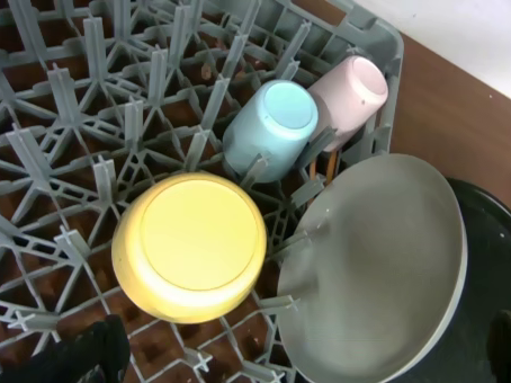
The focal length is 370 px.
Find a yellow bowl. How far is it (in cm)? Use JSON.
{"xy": [189, 245], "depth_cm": 25.4}
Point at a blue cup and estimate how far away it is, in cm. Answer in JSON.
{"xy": [274, 127], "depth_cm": 29.7}
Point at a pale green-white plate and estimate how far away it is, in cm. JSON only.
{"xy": [371, 270], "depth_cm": 29.2}
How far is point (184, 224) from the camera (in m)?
0.26
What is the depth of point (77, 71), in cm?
34.5
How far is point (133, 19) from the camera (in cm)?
37.5
